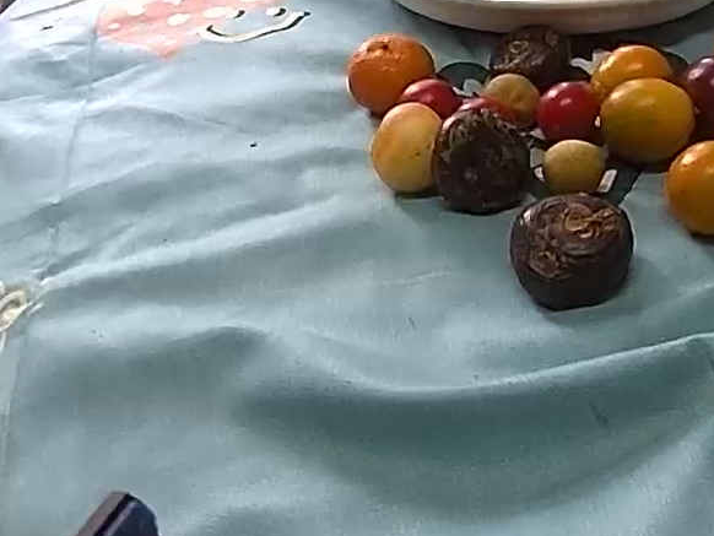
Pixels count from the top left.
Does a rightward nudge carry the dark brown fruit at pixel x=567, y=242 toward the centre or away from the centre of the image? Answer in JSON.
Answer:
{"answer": "away from the centre"}
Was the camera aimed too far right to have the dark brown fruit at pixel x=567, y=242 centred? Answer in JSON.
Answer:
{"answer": "no"}
